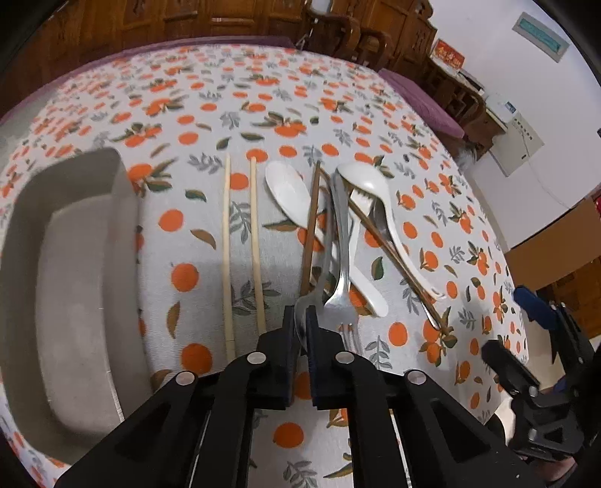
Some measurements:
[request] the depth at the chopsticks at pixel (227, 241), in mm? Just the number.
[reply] 168
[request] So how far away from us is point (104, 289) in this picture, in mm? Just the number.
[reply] 82
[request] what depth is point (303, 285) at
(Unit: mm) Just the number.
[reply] 170
